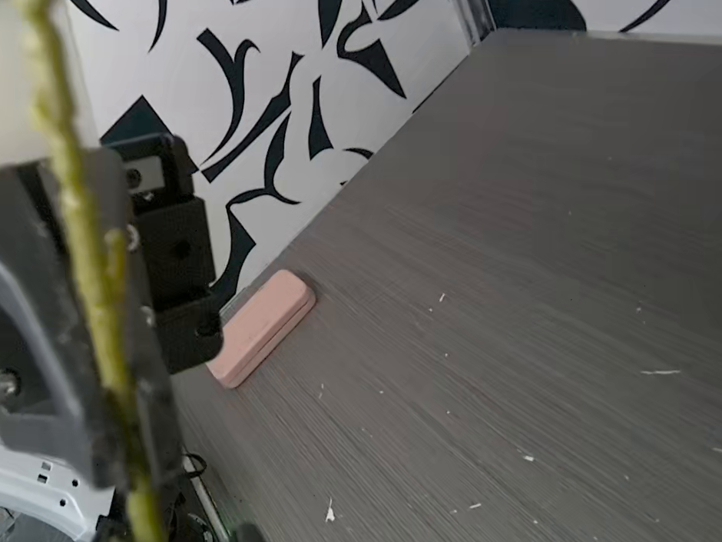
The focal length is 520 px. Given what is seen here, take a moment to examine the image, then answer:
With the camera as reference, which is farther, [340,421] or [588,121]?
[588,121]

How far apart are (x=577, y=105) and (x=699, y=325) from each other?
11.71 inches

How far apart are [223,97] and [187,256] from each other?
613mm

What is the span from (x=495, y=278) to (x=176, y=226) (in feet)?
1.662

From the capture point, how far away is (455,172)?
29.02 inches

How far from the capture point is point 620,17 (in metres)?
0.752

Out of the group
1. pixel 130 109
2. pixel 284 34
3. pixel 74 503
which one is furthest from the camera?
pixel 284 34

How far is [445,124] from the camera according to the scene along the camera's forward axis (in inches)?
31.58

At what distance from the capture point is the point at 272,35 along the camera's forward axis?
2.345ft

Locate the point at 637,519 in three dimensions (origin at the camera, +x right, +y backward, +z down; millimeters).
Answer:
(182, -459, 164)

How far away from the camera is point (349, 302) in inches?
26.73

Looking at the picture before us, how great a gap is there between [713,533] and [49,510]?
48.3cm

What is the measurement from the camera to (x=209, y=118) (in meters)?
0.702

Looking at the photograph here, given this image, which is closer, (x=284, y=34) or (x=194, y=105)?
(x=194, y=105)

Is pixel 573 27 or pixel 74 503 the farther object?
pixel 573 27

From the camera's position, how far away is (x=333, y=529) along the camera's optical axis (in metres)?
0.523

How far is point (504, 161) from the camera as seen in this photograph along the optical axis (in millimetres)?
713

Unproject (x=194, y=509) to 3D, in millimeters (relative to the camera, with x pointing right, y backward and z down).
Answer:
(-192, -584, 262)

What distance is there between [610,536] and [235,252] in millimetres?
555

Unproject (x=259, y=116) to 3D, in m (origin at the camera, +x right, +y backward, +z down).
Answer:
(-0.150, -0.752, -0.214)

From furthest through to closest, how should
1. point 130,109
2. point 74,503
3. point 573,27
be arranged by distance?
point 573,27 > point 130,109 > point 74,503

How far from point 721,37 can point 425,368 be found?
0.458 meters

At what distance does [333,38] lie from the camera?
77.8cm
